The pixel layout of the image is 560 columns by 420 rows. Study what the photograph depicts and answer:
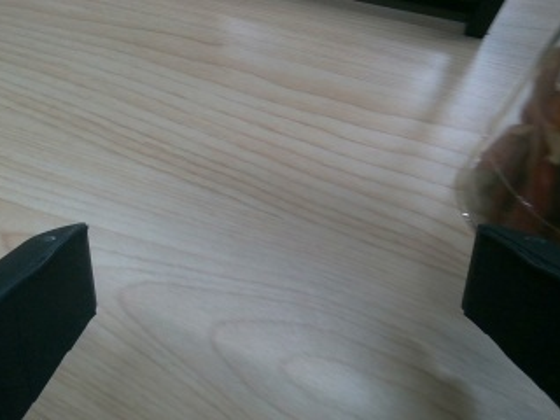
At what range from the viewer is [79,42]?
0.590ft

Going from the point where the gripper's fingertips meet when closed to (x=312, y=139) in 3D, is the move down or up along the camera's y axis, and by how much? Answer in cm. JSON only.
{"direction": "up", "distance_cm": 3.5}

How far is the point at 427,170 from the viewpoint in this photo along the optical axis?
14.9 cm

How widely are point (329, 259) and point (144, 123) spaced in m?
0.09

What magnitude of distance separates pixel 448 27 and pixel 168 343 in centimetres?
21.0

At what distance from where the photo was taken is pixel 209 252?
0.12 meters

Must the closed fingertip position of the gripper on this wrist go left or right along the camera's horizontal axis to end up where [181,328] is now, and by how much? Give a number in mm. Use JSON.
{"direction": "left", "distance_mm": 27}

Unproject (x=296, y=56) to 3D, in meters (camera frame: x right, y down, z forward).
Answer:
(0.008, -0.074, 0.185)

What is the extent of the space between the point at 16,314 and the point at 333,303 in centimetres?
8.2

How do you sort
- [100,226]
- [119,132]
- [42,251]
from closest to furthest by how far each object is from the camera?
[42,251] → [100,226] → [119,132]

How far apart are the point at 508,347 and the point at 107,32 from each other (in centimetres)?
20.8

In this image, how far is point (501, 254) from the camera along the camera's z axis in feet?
0.26

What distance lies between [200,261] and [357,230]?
5.3 centimetres

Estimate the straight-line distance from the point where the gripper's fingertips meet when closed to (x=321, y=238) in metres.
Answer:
0.02

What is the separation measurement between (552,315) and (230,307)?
7.5 cm

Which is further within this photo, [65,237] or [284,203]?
[284,203]

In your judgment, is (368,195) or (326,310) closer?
(326,310)

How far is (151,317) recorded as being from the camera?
107 millimetres

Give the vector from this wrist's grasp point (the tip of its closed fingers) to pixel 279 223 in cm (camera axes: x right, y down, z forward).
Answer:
(0.1, -0.2, 1.6)

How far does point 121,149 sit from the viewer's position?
0.14 m

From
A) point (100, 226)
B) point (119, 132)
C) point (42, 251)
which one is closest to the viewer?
point (42, 251)

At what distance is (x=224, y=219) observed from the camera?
0.421 ft

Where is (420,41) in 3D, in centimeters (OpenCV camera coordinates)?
(7.1, -8.6, 20.0)

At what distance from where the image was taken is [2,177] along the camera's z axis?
13.0 centimetres

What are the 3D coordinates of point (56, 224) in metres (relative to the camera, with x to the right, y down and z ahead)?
(-0.075, 0.005, 0.121)

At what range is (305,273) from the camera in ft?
0.39

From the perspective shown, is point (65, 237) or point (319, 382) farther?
point (319, 382)
